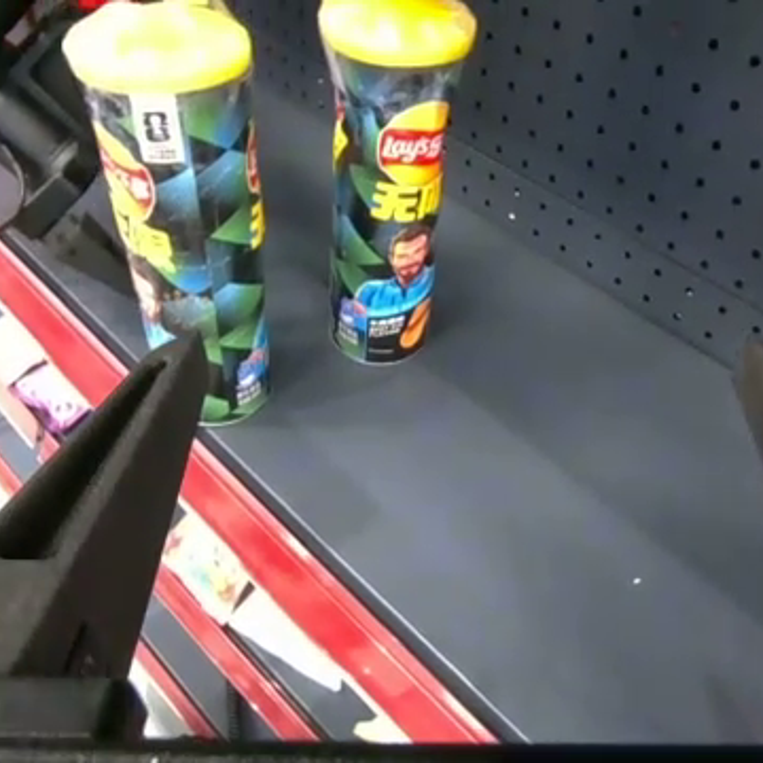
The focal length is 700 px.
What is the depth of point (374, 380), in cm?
44.1
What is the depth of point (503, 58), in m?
0.481
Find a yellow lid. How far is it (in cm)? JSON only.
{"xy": [391, 32], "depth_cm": 29.2}
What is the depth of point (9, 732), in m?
0.062
